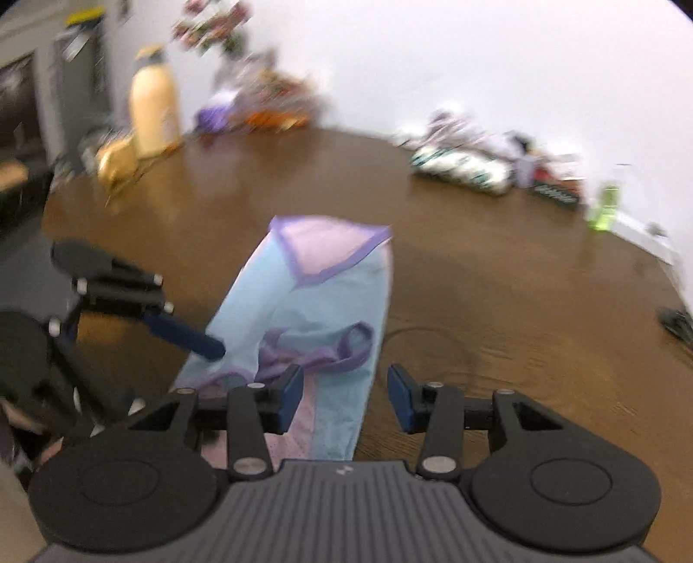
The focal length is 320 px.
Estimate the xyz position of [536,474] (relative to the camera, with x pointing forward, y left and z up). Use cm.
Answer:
(4.8, -3.7, -3.4)

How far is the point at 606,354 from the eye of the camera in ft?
0.776

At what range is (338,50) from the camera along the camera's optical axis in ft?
2.348

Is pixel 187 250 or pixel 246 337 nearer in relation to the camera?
pixel 246 337

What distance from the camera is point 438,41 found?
1.821 feet

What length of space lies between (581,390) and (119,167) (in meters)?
0.884

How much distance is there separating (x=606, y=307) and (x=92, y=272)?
1.579 ft

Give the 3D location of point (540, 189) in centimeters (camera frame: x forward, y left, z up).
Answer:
(52.0, -37.4, 20.8)

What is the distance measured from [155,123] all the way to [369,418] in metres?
0.893

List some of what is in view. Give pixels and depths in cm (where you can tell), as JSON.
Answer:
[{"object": "colourful bouquet", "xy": [214, 24]}, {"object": "yellow bottle", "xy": [154, 108], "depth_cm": 64.6}]

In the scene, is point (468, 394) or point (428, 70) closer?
point (468, 394)

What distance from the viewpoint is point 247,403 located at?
87 mm

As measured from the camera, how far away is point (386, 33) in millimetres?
615

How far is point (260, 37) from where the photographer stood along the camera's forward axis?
2.718 feet

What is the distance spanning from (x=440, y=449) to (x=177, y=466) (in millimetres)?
55

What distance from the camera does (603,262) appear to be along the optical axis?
362 millimetres

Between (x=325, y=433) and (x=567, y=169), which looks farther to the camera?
(x=567, y=169)

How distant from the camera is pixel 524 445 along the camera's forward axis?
0.189 feet
